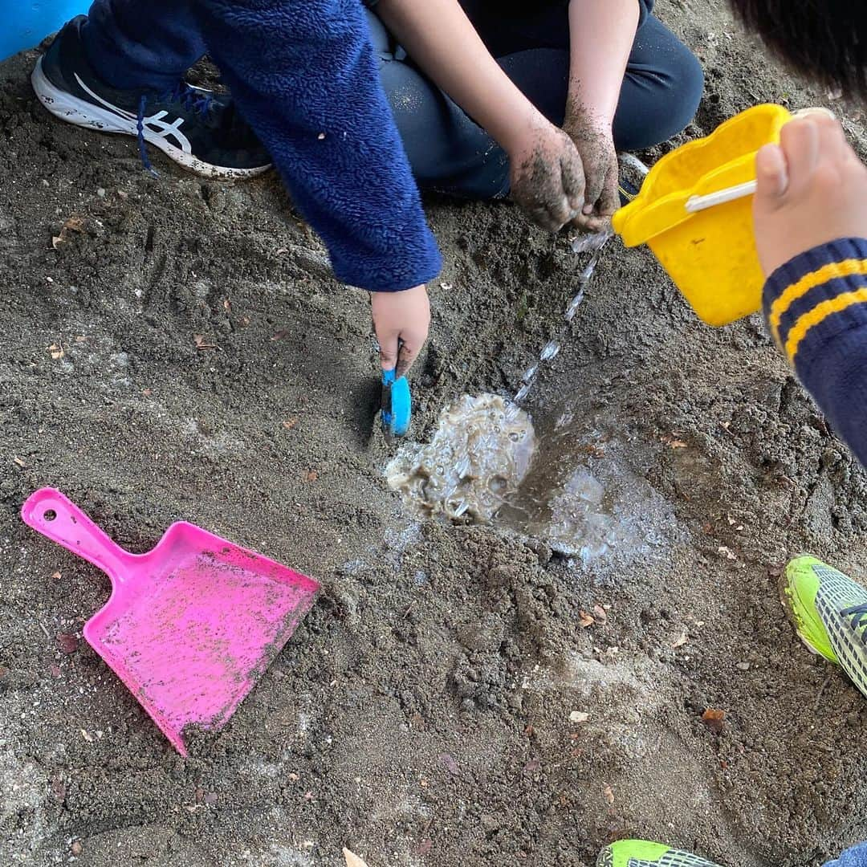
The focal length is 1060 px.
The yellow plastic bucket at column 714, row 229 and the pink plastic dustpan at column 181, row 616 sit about 19.2 inches from each other.
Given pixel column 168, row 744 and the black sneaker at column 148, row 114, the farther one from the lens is the black sneaker at column 148, row 114.
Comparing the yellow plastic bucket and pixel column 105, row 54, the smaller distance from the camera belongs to the yellow plastic bucket.
